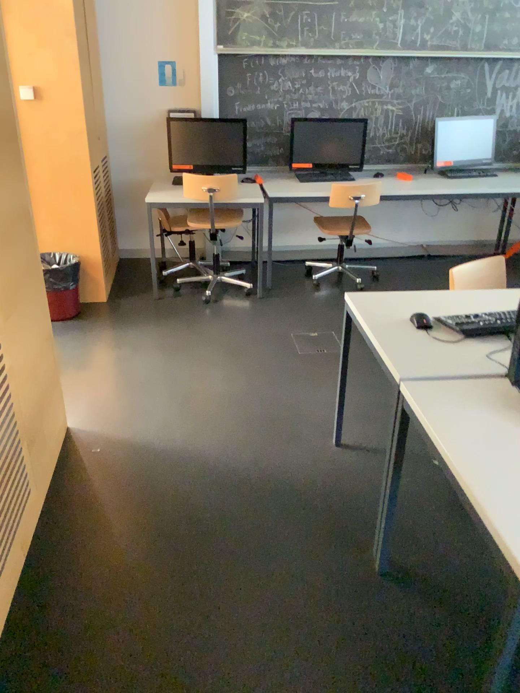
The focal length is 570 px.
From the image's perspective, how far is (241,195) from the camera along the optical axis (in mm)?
4004

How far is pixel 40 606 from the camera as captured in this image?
5.91 feet

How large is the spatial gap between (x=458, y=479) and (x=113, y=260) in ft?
12.0

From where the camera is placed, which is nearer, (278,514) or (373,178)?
(278,514)

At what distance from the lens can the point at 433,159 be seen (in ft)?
15.3

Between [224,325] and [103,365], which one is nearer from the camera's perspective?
[103,365]

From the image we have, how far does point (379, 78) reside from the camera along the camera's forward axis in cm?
468

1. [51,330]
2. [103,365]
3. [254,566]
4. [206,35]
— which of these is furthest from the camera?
[206,35]

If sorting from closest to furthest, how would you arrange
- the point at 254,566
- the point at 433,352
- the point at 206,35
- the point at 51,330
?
the point at 433,352, the point at 254,566, the point at 51,330, the point at 206,35

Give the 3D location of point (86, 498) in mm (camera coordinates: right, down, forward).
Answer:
(-677, 626, 2260)

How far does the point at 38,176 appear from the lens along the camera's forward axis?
373 centimetres

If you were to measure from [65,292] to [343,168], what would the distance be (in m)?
2.35

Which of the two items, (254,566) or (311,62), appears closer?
(254,566)

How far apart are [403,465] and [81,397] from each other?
5.27ft

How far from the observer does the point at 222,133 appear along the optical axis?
4266 millimetres

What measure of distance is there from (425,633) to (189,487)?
1.02 metres

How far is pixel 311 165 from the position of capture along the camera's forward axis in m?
4.55

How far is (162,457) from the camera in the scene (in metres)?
2.49

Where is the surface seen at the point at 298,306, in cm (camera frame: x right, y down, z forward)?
(28, -24, 414)

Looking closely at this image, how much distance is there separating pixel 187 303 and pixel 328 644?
2.80 m

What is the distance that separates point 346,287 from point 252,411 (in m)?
1.98

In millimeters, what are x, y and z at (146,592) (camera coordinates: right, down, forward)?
(-363, 818, 1851)

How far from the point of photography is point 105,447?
256 centimetres
